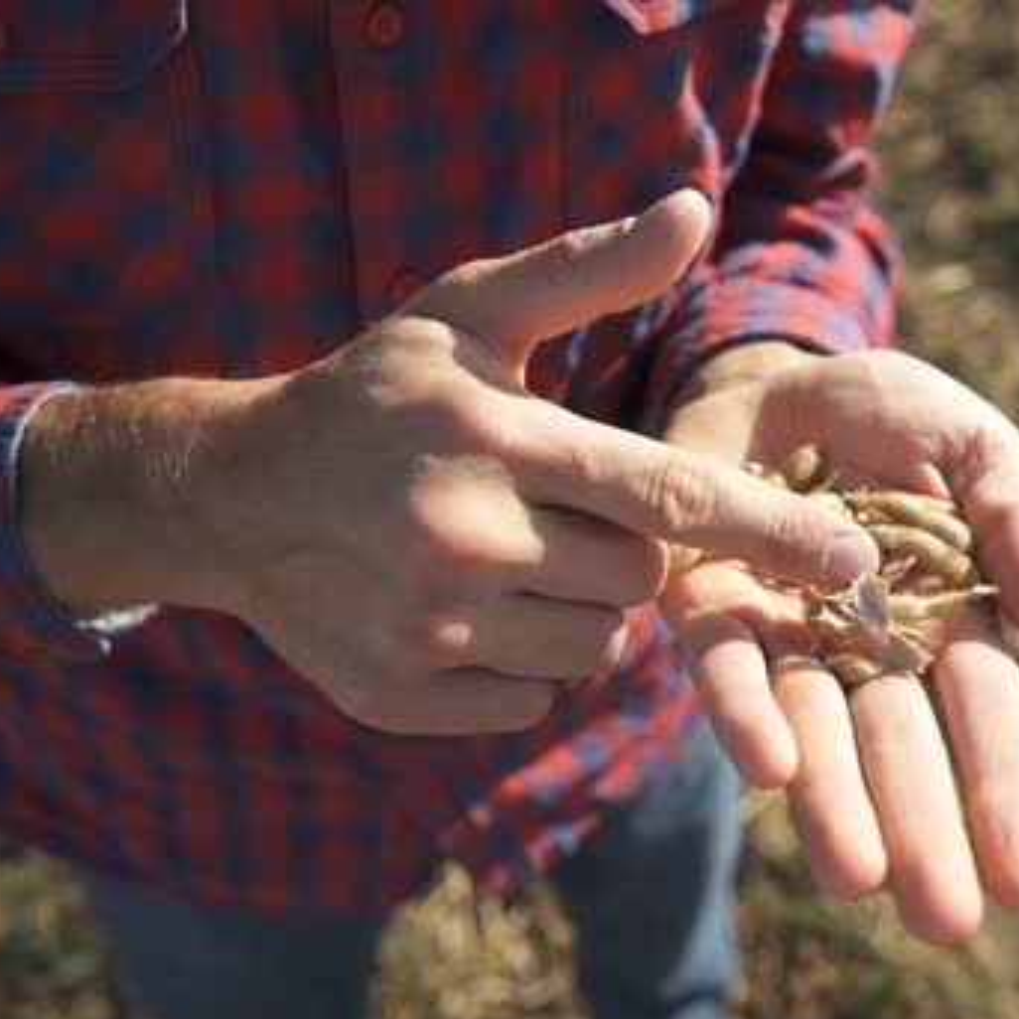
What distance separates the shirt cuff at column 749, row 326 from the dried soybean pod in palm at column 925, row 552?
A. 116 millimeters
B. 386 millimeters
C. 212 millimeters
A
